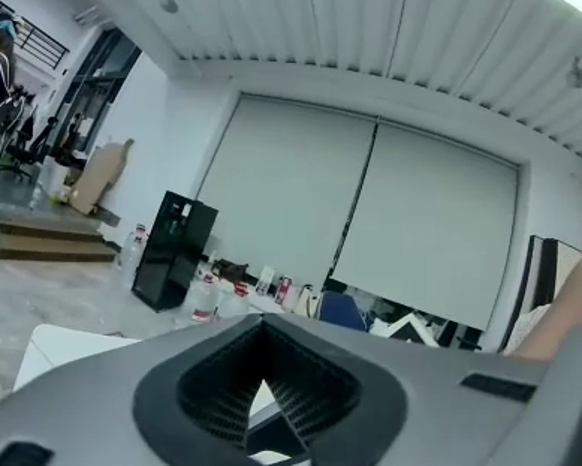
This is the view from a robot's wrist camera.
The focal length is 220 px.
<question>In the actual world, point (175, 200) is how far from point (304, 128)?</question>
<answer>around 1.71 metres</answer>
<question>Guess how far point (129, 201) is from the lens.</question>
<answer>around 2.66 metres</answer>
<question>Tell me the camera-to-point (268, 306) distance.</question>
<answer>around 2.34 metres</answer>
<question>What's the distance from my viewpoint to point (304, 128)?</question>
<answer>around 2.56 metres</answer>
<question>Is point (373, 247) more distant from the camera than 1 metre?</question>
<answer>yes</answer>
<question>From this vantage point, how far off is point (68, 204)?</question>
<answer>around 2.47 metres</answer>
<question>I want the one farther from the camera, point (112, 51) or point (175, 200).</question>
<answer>point (112, 51)</answer>
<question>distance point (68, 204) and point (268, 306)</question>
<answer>around 3.34 metres</answer>
